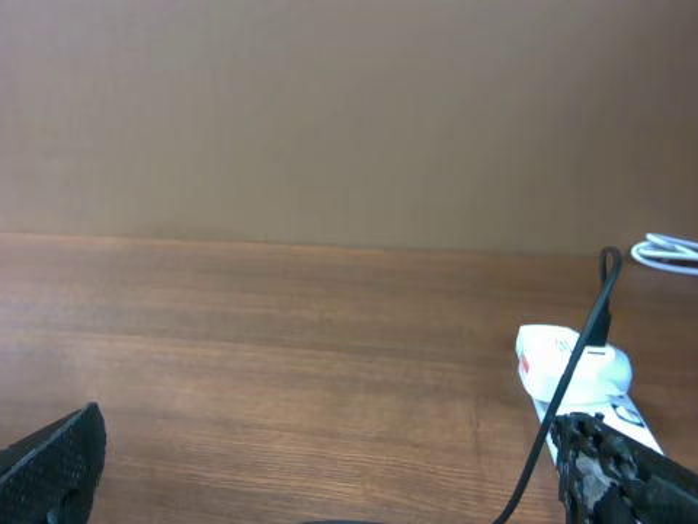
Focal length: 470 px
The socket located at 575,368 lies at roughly 32 centimeters from the camera.
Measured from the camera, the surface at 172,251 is 63 centimeters away.
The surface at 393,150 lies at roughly 59 centimeters from the camera.
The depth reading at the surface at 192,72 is 57 centimeters.
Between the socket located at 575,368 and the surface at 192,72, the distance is 52 centimeters.
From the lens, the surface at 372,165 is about 60 centimeters away.
